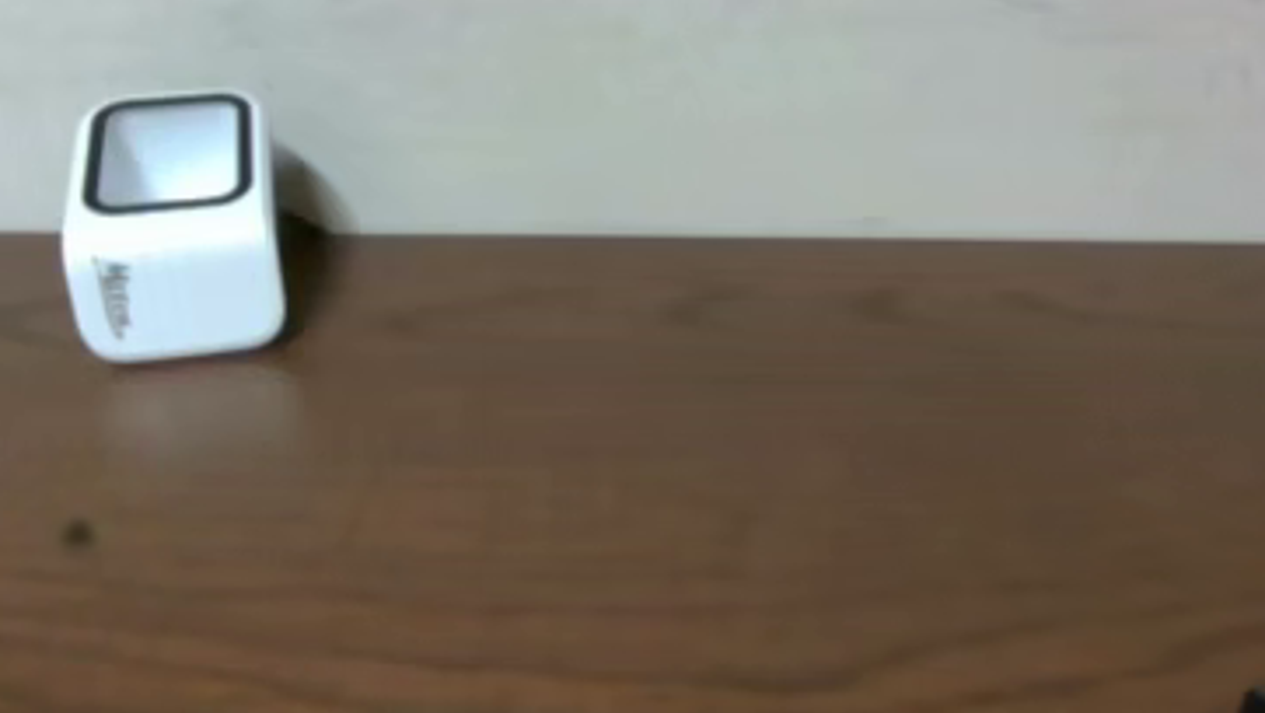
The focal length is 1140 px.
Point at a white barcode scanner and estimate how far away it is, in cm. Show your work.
Pixel: (169, 200)
Endpoints: (65, 237), (274, 217)
Span in pixels = sqrt((274 - 65)^2 + (237 - 217)^2) = 210 px
Physical span: about 8.4 cm
Depth = focal length * physical span / span in pixels = 1140 * 8.4 / 210 = 45.6 cm
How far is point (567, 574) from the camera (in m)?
0.372
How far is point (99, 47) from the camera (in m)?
0.566
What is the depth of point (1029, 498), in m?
0.405
